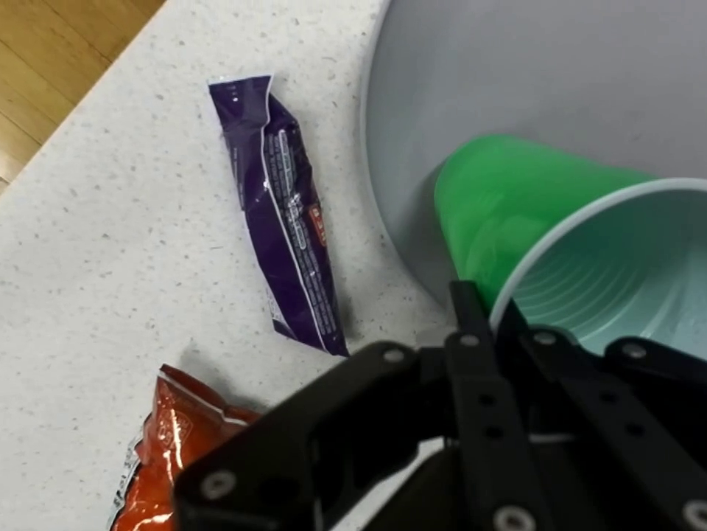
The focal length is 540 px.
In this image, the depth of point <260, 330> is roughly 30.7 centimeters.
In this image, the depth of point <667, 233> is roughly 17.3 centimeters.
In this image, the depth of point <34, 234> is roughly 28.1 centimeters.
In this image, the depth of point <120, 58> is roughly 24.4 centimeters.
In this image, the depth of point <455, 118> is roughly 25.2 centimeters.
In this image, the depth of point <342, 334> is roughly 27.8 centimeters.
